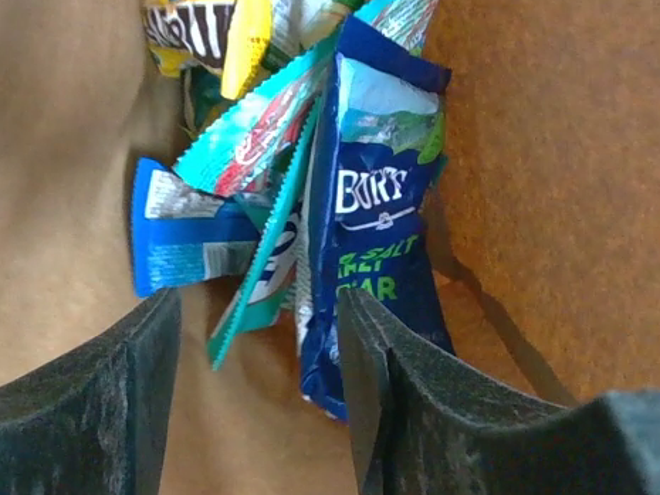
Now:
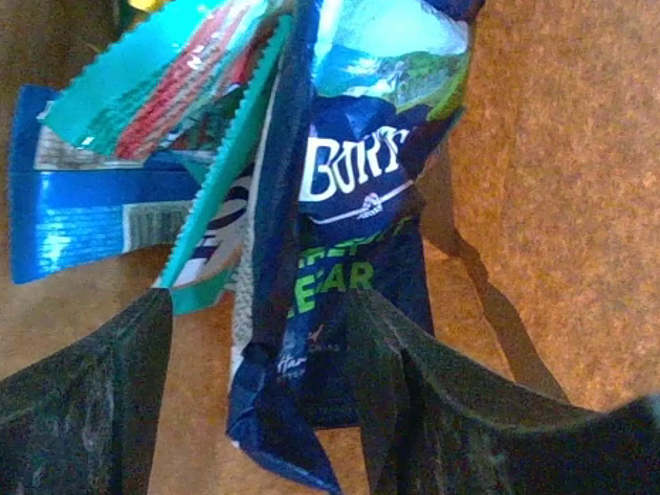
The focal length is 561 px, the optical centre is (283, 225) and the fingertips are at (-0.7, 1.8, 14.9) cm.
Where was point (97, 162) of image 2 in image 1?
[184, 212]
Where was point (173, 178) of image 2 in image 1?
[237, 223]
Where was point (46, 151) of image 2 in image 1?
[152, 204]
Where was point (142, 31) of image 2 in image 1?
[227, 116]
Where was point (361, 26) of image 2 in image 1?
[364, 96]
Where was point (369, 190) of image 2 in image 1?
[382, 210]
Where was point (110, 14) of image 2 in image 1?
[183, 117]
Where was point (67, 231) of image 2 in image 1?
[168, 261]
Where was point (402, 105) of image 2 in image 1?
[397, 148]
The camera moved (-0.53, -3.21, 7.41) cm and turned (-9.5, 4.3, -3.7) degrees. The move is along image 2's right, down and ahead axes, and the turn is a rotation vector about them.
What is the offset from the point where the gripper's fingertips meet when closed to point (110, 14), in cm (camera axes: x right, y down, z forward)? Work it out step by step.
Same point in image 1: (183, 117)
Lens distortion: small
Corrected for the turn = (183, 117) rotated by (9.5, -4.3, 3.7) degrees = (144, 5)
Shift in x = 144 - 110 = 34 px
Pixels from centre = 144 - 283 = -139 px
Depth = (focal length * move right - pixels from centre * move ahead) / shift = (561 * (-0.53) - (-139) * 7.41) / 34 = (-297.33 - (-1029.99)) / 34 = 732.66 / 34 = 21.5 cm
Right of the camera = (x - centre x) * depth / focal length = (110 - 283) * 21.5 / 561 = -6.6 cm
Down from the camera = (y - centre y) * depth / focal length = (14 - 225) * 21.5 / 561 = -8.1 cm
Offset = (right, down, depth) - fingertips = (-6.6, -8.1, 21.5) - (-0.7, 1.8, 14.9) = (-5.9, -9.9, 6.6) cm
Between the fingers? no
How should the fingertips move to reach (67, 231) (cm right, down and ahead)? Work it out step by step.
Same point in image 1: (168, 261)
Lens distortion: small
Corrected for the turn = (168, 261) rotated by (9.5, -4.3, 3.7) degrees = (124, 158)
Shift in y = 158 - 231 = -73 px
Pixels from centre = 158 - 225 = -67 px
Depth = (focal length * move down - pixels from centre * move ahead) / shift = (561 * (-3.21) - (-67) * 7.41) / (-73) = (-1800.81 - (-496.47)) / (-73) = -1304.34 / (-73) = 17.9 cm
Right of the camera = (x - centre x) * depth / focal length = (67 - 283) * 17.9 / 561 = -6.9 cm
Down from the camera = (y - centre y) * depth / focal length = (231 - 225) * 17.9 / 561 = 0.2 cm
Offset = (right, down, depth) - fingertips = (-6.9, 0.2, 17.9) - (-0.7, 1.8, 14.9) = (-6.2, -1.6, 3.0) cm
Between the fingers? no
